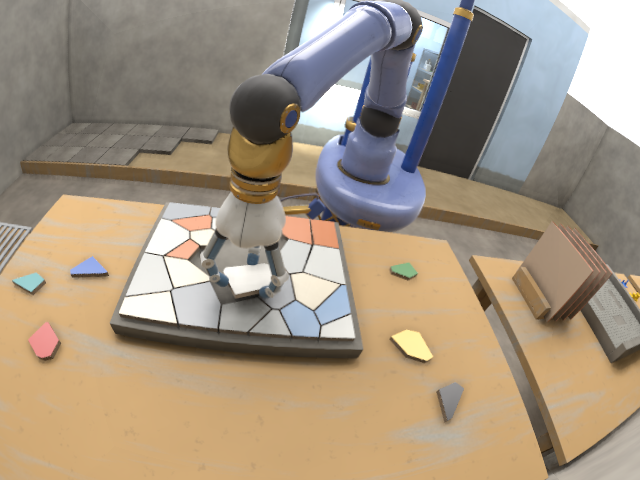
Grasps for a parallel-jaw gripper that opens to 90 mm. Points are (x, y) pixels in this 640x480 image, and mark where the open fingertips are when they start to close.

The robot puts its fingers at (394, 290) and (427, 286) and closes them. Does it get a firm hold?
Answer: No

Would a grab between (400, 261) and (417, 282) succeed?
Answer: Yes

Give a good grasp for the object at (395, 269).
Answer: [[395, 264], [411, 283]]

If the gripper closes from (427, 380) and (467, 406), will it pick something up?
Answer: Yes

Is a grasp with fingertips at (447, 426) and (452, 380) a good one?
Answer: Yes

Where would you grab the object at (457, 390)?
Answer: [[430, 390], [460, 409]]

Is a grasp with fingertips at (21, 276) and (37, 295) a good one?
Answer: Yes

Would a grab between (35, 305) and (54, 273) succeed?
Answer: No

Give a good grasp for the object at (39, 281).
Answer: [[19, 293], [38, 271]]

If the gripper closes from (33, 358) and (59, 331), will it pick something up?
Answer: Yes

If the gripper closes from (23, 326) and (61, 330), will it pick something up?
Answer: No

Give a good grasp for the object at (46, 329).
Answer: [[25, 341], [65, 346]]

